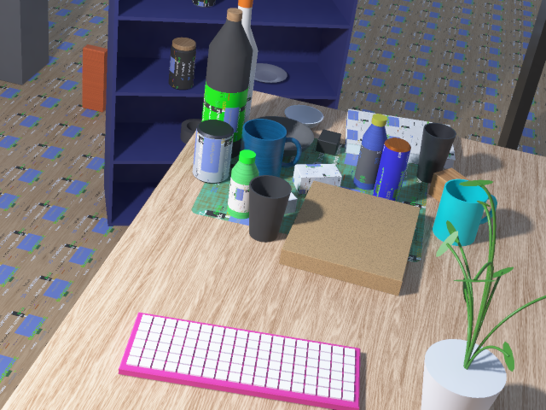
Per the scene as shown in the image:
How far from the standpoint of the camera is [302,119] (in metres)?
2.041

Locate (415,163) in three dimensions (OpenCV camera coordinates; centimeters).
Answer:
(31.3, -9.1, 194.1)

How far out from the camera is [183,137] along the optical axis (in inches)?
120.34

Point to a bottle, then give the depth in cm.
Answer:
[241, 184], 163.7 cm

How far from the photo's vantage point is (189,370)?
1309 mm

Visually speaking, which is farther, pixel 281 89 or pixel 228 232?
pixel 281 89

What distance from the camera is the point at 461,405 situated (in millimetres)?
1222

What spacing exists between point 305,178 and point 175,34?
138.7cm

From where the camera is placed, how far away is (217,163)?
1740 millimetres

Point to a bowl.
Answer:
(304, 114)

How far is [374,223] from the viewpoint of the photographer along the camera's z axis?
1664mm

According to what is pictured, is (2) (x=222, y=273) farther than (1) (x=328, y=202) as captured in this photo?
No

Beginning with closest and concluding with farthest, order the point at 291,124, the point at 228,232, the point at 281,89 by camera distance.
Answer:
the point at 228,232 < the point at 291,124 < the point at 281,89

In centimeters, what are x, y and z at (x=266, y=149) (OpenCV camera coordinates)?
(-1.3, -10.9, 174.6)

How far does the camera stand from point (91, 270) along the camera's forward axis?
111.84 inches

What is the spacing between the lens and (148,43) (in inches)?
117.30

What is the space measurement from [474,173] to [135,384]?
97.4cm

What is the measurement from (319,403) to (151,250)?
17.43 inches

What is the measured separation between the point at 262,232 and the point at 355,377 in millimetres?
371
